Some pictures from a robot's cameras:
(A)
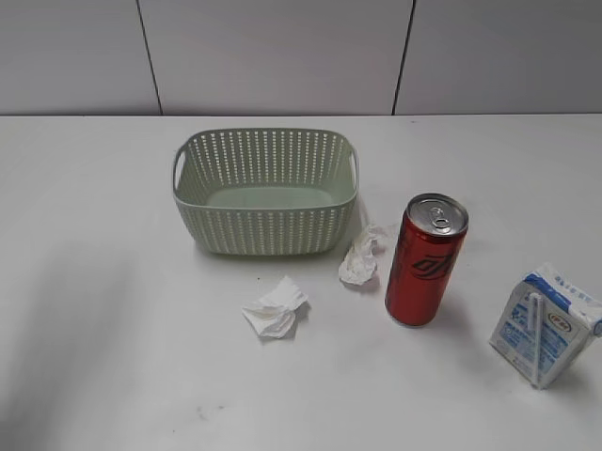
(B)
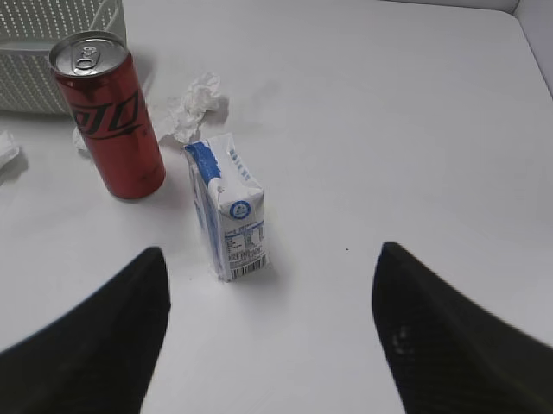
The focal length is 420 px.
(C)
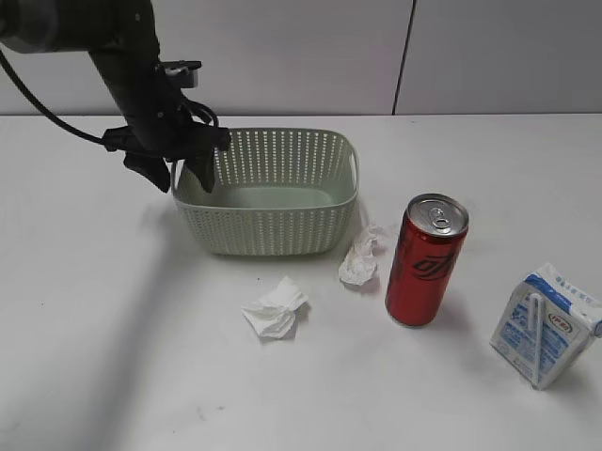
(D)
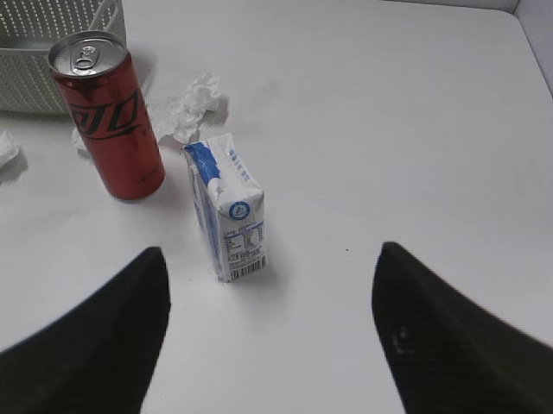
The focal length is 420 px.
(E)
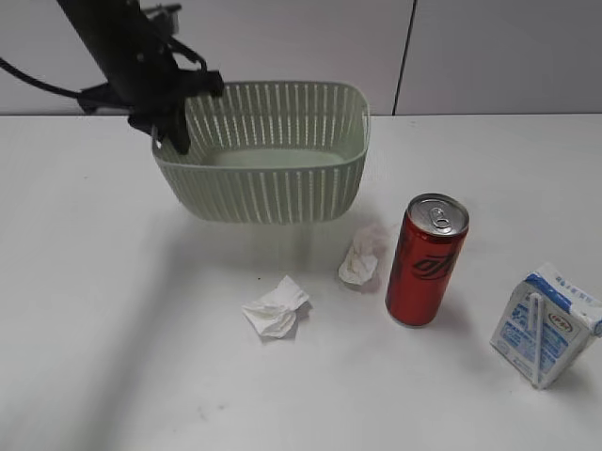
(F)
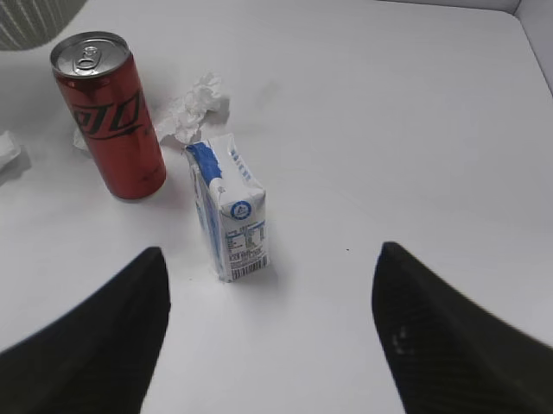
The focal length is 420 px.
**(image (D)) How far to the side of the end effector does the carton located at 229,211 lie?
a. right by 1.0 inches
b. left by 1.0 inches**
b

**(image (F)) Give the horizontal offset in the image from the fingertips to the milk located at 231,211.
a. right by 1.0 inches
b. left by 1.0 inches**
b

